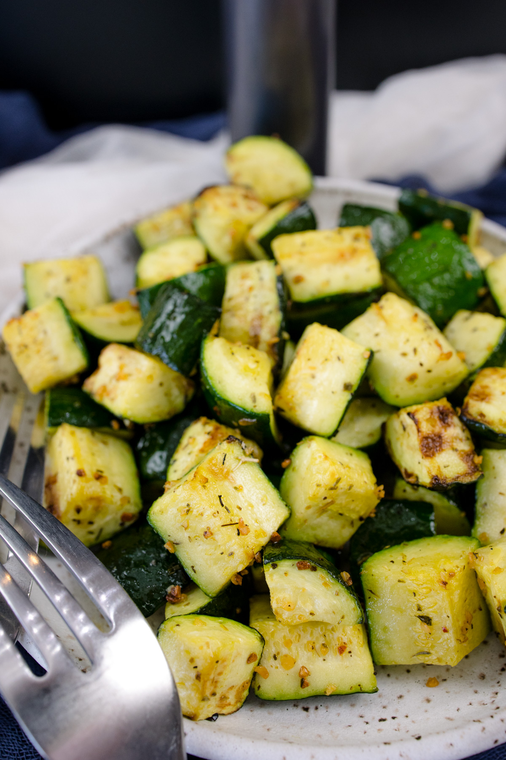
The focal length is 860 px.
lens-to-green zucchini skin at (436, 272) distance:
20.9 cm.
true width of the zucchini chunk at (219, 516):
2.2 cm.
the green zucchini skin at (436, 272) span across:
2.4 cm.
